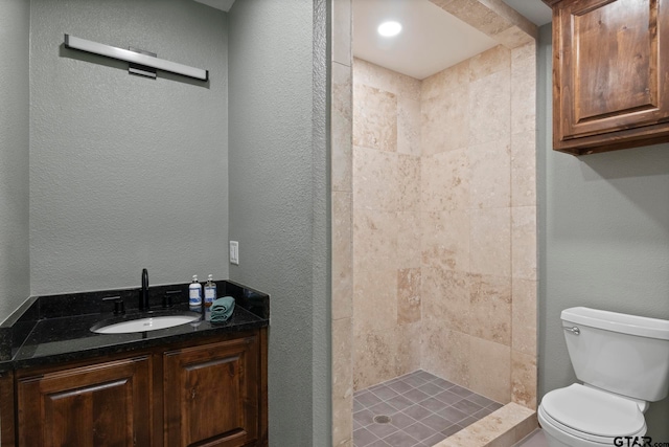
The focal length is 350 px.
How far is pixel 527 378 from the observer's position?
90.8 inches

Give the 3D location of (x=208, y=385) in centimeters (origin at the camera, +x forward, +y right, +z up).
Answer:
(163, -59, -76)

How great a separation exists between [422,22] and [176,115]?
5.55ft

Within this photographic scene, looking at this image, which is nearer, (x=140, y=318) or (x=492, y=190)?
(x=140, y=318)

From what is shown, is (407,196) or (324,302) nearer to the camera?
(324,302)

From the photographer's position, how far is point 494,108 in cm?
266

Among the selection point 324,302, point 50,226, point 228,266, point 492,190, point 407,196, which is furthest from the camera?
point 407,196

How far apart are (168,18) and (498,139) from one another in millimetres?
2362

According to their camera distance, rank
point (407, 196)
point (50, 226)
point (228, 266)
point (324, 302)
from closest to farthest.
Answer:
point (324, 302), point (50, 226), point (228, 266), point (407, 196)

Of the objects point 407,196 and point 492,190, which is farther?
point 407,196

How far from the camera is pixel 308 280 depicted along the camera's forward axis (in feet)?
4.71

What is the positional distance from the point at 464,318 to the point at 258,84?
2352 mm

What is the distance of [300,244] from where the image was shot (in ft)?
4.88

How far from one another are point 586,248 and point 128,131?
8.96ft

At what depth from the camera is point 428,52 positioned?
107 inches

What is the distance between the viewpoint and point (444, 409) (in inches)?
99.0

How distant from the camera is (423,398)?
2.69 meters

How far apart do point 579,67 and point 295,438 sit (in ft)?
7.53

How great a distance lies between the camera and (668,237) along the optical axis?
1.77 m

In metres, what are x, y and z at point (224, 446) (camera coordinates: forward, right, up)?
(1.65, -0.52, -1.06)

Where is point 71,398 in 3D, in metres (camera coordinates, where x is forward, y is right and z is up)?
(1.34, -1.01, -0.67)

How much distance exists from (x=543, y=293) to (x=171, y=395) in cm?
223

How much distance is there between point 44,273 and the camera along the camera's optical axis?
68.2 inches
